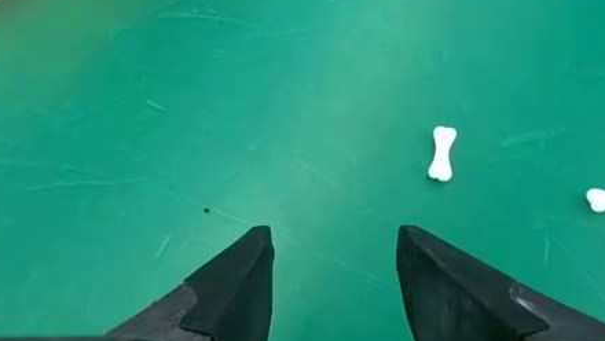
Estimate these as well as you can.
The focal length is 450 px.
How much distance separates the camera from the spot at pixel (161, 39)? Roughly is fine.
Approximately 224 mm
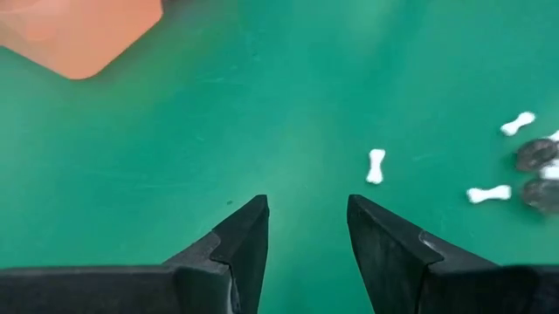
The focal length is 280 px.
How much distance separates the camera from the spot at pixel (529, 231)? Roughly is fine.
Approximately 173 mm
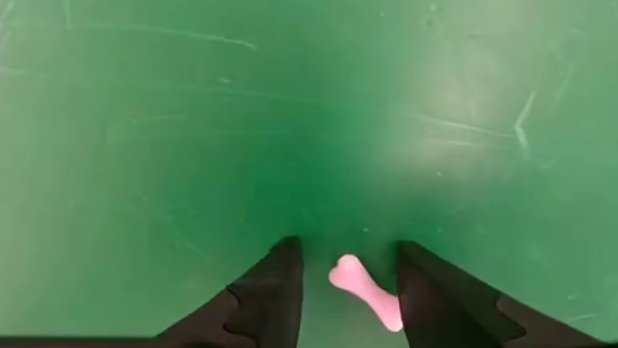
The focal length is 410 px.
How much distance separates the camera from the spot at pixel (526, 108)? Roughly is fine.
Approximately 111 mm
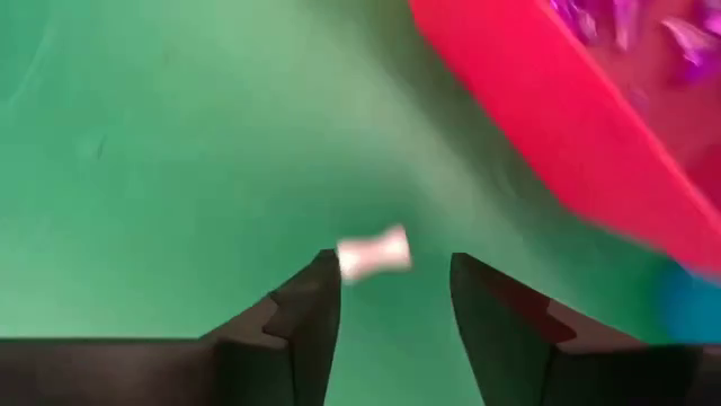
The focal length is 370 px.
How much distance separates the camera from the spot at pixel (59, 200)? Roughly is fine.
Approximately 169 mm
